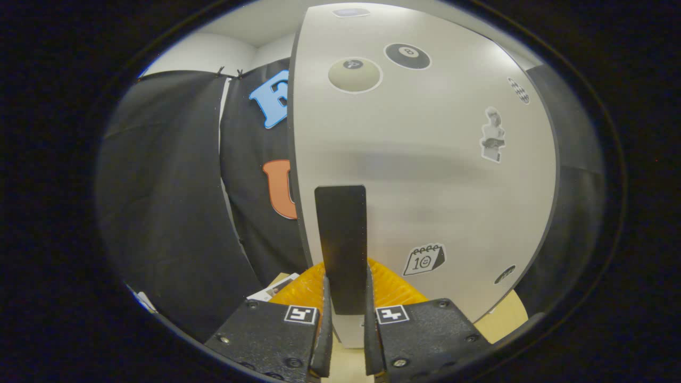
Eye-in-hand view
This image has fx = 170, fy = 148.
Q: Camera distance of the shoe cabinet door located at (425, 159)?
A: approx. 5.4in
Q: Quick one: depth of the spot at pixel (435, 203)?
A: approx. 5.8in
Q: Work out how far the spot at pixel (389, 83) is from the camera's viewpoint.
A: approx. 4.9in
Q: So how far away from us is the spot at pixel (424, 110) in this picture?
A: approx. 4.9in
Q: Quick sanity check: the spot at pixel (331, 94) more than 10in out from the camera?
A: no
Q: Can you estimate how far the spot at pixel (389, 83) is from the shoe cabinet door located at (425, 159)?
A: approx. 3.5in
